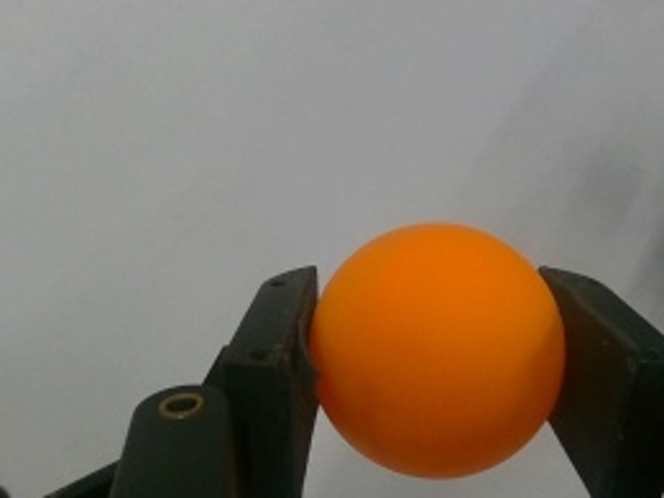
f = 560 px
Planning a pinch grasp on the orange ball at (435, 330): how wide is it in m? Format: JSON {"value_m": 0.041}
